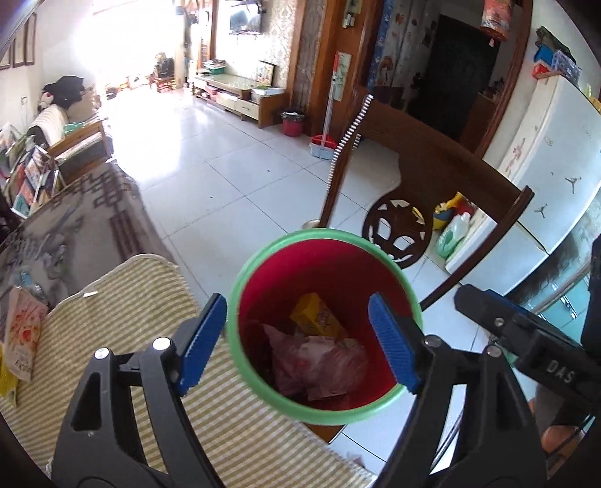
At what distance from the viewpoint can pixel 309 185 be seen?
5.617 ft

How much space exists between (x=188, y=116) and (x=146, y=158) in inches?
40.82

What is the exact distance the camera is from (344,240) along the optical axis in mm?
321

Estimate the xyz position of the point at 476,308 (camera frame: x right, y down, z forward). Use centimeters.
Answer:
(10.4, 4.3, 10.2)

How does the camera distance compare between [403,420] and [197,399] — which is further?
[403,420]

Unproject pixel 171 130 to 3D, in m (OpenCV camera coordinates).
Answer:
(-1.475, -1.219, 2.182)

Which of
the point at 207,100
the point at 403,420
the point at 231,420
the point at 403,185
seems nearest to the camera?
the point at 231,420

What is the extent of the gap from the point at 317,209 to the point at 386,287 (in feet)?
4.099

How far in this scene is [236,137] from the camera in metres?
2.118

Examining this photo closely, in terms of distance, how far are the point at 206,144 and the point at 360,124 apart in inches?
78.04

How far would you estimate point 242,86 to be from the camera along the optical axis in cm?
224.2

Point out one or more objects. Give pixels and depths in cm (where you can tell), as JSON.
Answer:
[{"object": "bin", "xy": [408, 293], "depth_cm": 28.4}, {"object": "yellow box", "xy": [317, 314], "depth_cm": 39.0}, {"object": "crumpled pink bag", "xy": [319, 362]}, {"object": "striped cloth", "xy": [113, 312], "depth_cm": 24.0}, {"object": "pink packet", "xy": [23, 334]}]

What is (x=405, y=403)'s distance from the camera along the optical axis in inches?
30.06

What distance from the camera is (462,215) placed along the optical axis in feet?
4.239

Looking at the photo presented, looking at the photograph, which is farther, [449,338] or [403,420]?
[449,338]

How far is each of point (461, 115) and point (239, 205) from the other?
3287 mm

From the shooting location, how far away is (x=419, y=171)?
1.341ft

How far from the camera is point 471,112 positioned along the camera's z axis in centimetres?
186.6
